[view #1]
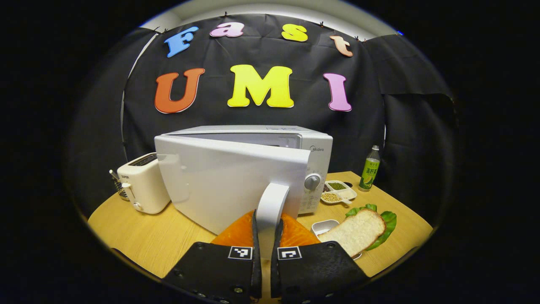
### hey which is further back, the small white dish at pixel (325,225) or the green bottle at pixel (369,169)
Checking the small white dish at pixel (325,225) against the green bottle at pixel (369,169), the farther from the camera turns out to be the green bottle.

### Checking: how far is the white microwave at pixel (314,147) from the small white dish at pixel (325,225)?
The white microwave at pixel (314,147) and the small white dish at pixel (325,225) are 8 inches apart.

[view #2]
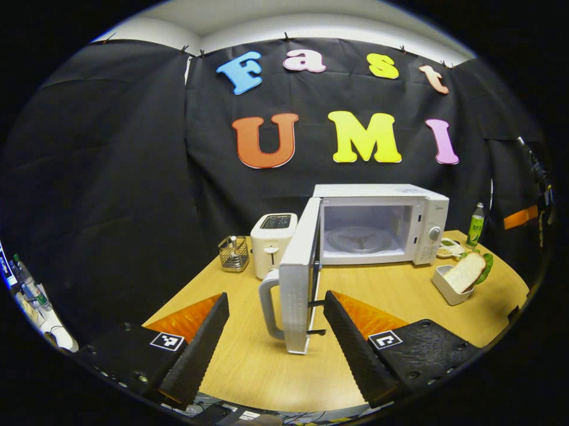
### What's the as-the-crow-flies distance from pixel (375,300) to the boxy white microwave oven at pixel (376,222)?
The direct distance between pixel (375,300) and the boxy white microwave oven at pixel (376,222) works out to 14 inches.

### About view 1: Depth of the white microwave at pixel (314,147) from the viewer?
The estimated depth of the white microwave at pixel (314,147) from the camera is 10 inches.

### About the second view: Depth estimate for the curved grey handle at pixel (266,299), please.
The z-distance from the camera to the curved grey handle at pixel (266,299) is 9 inches.

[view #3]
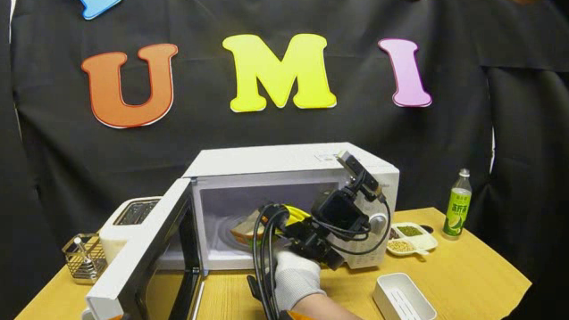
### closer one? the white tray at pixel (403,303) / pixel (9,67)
The nearer to the camera, of the white tray at pixel (403,303) and pixel (9,67), is the white tray at pixel (403,303).

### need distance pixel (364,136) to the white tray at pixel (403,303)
Measured point to point, pixel (364,136) and the white tray at pixel (403,303) are 24 inches apart.

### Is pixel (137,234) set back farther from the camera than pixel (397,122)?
no

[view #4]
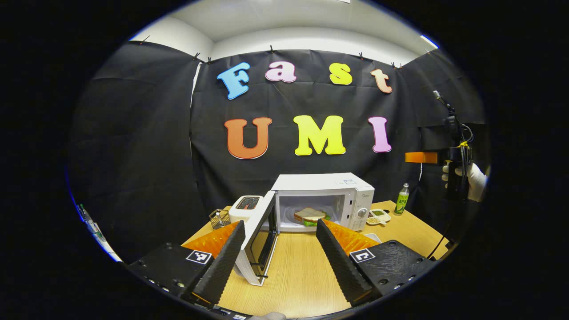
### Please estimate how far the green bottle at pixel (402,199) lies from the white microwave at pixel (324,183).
The 3D distance between the green bottle at pixel (402,199) and the white microwave at pixel (324,183) comes to 18 inches.

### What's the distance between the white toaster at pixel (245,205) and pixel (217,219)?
The Euclidean distance from the white toaster at pixel (245,205) to pixel (217,219) measures 6 inches.

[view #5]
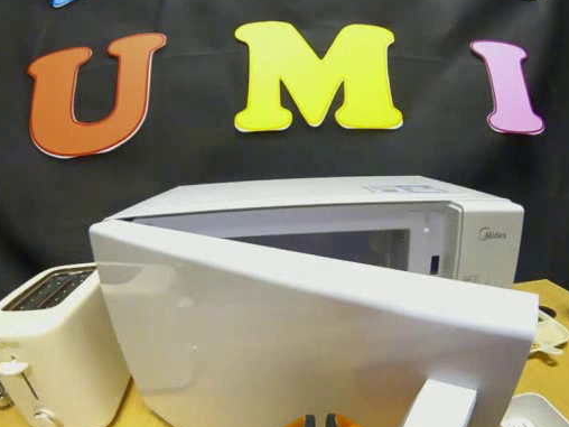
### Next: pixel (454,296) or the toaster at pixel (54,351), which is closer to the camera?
Between pixel (454,296) and the toaster at pixel (54,351), the lens is nearest to pixel (454,296).

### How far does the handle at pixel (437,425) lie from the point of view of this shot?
The distance between the lens and the handle at pixel (437,425) is 4 inches.

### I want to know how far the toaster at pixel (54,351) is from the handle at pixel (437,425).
The vector from the toaster at pixel (54,351) to the handle at pixel (437,425) has a length of 13 inches.

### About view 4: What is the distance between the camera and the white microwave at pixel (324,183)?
From the lens, the white microwave at pixel (324,183) is about 22 inches away.

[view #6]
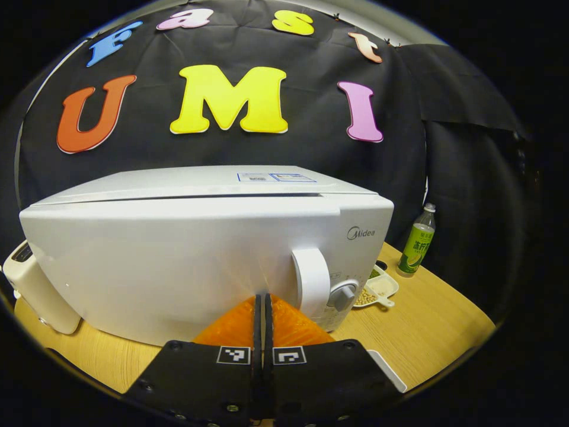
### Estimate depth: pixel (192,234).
The estimated depth of pixel (192,234) from the camera is 4 inches.

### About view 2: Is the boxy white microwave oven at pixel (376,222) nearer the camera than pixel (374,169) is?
yes

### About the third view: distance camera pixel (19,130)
Looking through the camera, pixel (19,130) is about 24 inches away.

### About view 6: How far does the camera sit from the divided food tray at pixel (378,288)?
As far as I can tell, the divided food tray at pixel (378,288) is 13 inches from the camera.

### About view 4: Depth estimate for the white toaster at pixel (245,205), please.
As far as I can tell, the white toaster at pixel (245,205) is 21 inches from the camera.

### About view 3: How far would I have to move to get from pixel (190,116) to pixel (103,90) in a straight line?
The actual distance between pixel (190,116) and pixel (103,90) is close to 11 inches.

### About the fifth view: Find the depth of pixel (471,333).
Pixel (471,333) appears at a camera distance of 4 inches.

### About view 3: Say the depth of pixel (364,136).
The z-distance from the camera to pixel (364,136) is 36 inches.

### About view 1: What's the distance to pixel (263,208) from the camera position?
The photo places pixel (263,208) at a depth of 4 inches.

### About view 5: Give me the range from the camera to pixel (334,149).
Pixel (334,149) appears at a camera distance of 27 inches.

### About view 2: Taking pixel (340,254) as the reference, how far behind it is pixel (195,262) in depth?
Compared with pixel (340,254), pixel (195,262) is farther from the lens by 12 inches.

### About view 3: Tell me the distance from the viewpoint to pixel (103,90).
In camera coordinates, pixel (103,90) has a depth of 28 inches.

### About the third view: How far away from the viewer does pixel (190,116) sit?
Pixel (190,116) appears at a camera distance of 32 inches.

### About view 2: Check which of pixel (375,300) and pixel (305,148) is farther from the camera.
Of pixel (375,300) and pixel (305,148), the more remote from the camera is pixel (305,148).

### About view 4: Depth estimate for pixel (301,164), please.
The camera sees pixel (301,164) at a depth of 34 inches.

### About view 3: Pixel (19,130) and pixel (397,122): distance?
Measured point to point, pixel (19,130) and pixel (397,122) are 49 inches apart.

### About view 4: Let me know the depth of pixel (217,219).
The range from the camera to pixel (217,219) is 21 inches.

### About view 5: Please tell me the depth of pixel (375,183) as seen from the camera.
As far as I can tell, pixel (375,183) is 17 inches from the camera.

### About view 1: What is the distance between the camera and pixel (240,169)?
Seen from the camera, pixel (240,169) lies at a depth of 6 inches.

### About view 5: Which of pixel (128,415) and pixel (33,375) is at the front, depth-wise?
Between pixel (128,415) and pixel (33,375), the one that comes first in depth is pixel (33,375).

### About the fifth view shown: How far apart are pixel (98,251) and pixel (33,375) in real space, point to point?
The straight-line distance between pixel (98,251) and pixel (33,375) is 6 inches.

